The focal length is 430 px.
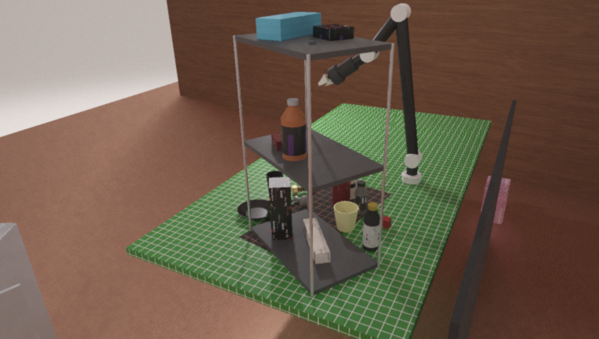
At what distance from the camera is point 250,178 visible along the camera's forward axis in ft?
6.062

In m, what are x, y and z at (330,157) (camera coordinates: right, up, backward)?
(0.088, 0.032, -1.197)

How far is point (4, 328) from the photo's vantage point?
1.392 metres

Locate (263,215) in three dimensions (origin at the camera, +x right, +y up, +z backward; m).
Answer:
(-0.129, -0.167, -1.553)

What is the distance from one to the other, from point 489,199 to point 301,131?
667mm

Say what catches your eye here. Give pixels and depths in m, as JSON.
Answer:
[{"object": "bottle", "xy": [294, 132], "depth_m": 1.148}, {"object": "box", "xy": [318, 242], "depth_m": 1.308}]

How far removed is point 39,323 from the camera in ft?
6.139

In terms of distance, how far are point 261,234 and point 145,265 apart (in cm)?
146.0

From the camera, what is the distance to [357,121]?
2.500 metres

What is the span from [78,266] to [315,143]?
2.004 m

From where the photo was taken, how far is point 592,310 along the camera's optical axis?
216.2cm

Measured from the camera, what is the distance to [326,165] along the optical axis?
3.773 ft

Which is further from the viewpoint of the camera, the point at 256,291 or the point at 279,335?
the point at 279,335

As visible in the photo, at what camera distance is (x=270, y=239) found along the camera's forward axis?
1399 millimetres

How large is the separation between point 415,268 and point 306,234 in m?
0.354

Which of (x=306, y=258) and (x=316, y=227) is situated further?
(x=316, y=227)

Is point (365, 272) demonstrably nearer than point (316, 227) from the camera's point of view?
Yes

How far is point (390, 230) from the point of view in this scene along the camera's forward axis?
1.452m
